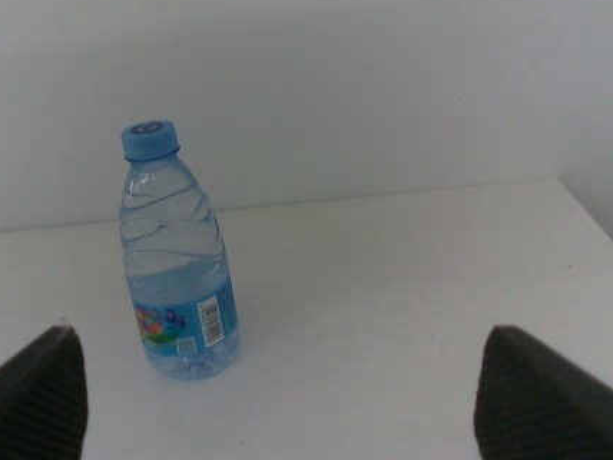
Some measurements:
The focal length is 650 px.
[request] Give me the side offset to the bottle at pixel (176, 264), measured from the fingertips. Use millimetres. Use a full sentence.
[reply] The side offset from the fingertips to the bottle at pixel (176, 264) works out to 50mm to the left.
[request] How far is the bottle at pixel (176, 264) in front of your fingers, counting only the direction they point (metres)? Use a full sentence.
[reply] The fingertips would come level with the bottle at pixel (176, 264) after a forward move of 0.247m.
